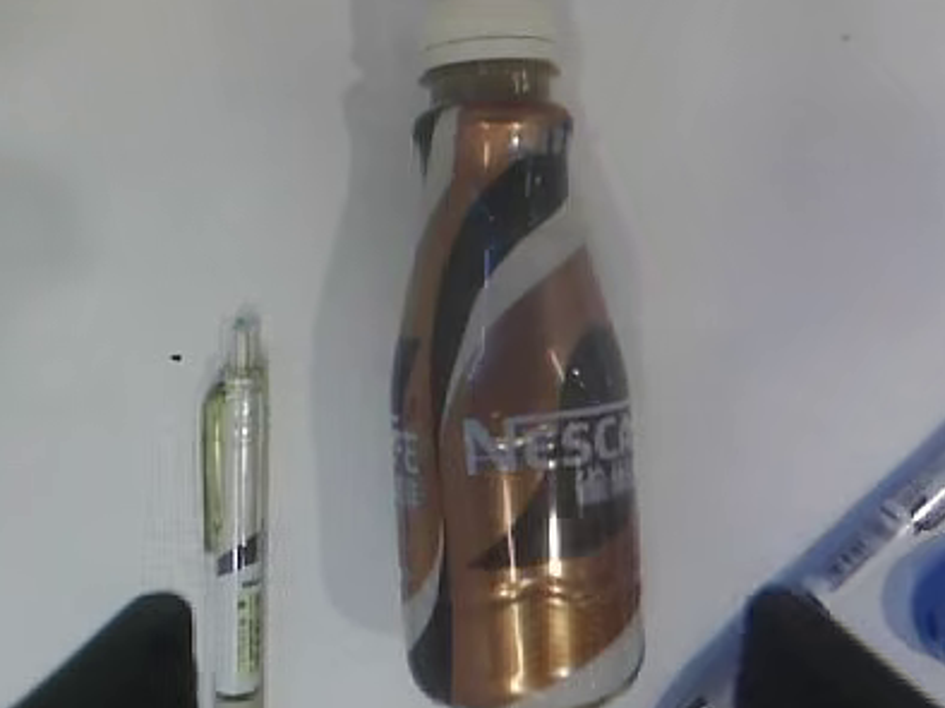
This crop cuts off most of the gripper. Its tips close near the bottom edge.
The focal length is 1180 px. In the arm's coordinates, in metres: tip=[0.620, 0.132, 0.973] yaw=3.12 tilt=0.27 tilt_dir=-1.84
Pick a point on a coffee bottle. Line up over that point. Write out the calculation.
Coffee bottle: at (514, 476)
Going straight down, the gripper lands at: (416, 439)
Gap right in the picture ≈ 0.020 m
Gap up in the picture ≈ -0.007 m
Picture right, in the arm's axes = (cos(yaw), sin(yaw)) = (cos(3.12), sin(3.12)) = (-1.000, 0.022)
Picture up, in the arm's axes = (-sin(yaw), cos(yaw)) = (-0.022, -1.000)
Move = gap right * picture right + gap up * picture up = 0.020 * (-1.000, 0.022) + (-0.007) * (-0.022, -1.000) = (-0.020, 0.007) m
Goal = tip + move = (0.620, 0.132) + (-0.020, 0.007) = (0.600, 0.139) m
Distance to move = sqrt((-0.020)^2 + 0.007^2) = 0.021 m
Lined up before moving (within 0.02 m)? 0.021 >= 0.02, so no
